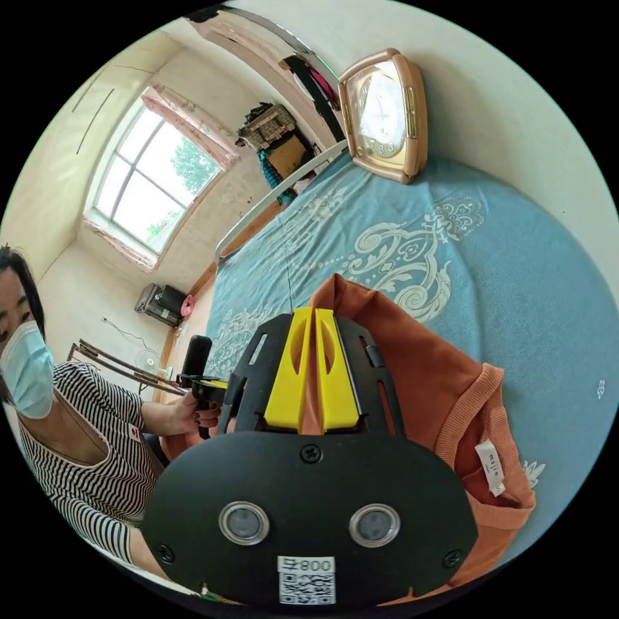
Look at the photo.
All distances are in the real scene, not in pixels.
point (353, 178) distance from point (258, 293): 0.472 m
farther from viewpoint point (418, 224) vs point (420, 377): Point (418, 224)
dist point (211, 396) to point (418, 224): 0.446 m
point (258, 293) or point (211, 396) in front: Point (211, 396)
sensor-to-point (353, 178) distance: 0.478 m
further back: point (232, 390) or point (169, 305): Point (169, 305)
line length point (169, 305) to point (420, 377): 3.917 m
